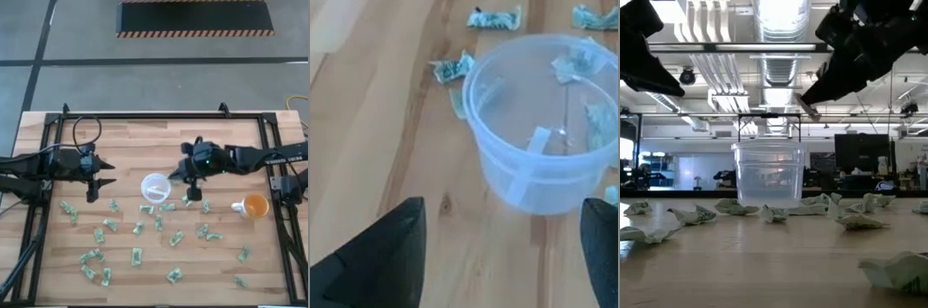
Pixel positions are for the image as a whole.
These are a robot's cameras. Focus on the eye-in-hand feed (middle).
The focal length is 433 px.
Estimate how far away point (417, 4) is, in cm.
46.0
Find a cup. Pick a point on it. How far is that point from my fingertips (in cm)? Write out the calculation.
Where the fingertips would meet: pixel (505, 217), depth: about 11.0 cm
Cup: pixel (554, 125), depth: about 34.4 cm
Ahead = object depth - fingertip depth = 34.4 - 11.0 = 23.4 cm
Right of the fingertips: about 6.1 cm
Down from the fingertips: about -3.2 cm
Straight-line distance = sqrt(ahead^2 + right^2 + down^2) = sqrt(23.4^2 + 6.1^2 + (-3.2)^2) = 24.4 cm
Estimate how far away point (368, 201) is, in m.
0.313
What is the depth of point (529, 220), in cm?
29.7
